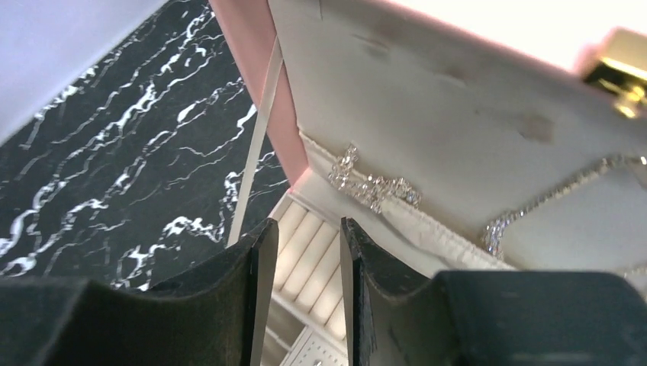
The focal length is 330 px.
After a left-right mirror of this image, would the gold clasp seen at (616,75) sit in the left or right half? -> left
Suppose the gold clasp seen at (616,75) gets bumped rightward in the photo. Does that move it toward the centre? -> no
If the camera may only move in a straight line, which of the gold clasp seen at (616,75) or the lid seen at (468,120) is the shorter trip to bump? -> the gold clasp
